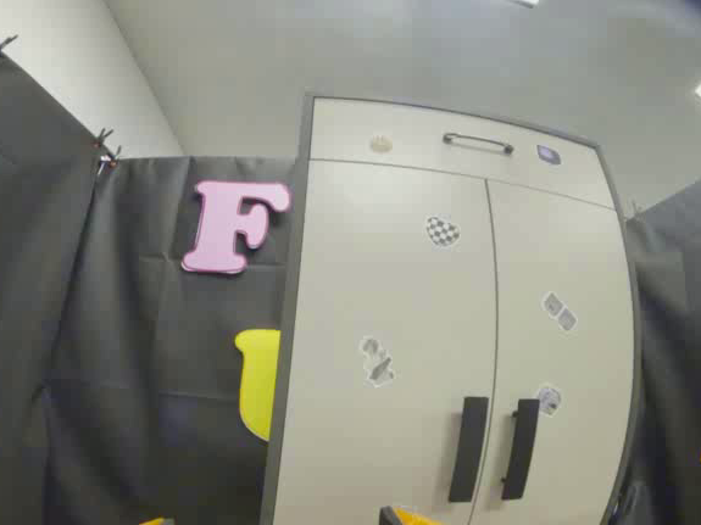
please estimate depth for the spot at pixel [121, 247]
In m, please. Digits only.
0.98
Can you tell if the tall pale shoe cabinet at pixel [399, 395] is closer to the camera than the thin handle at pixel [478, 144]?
yes
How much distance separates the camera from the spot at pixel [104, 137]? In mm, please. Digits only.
1176
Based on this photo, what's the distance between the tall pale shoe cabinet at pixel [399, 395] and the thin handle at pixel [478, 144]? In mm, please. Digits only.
452
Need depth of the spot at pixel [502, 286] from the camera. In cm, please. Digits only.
51
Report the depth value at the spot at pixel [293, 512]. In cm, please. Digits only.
38
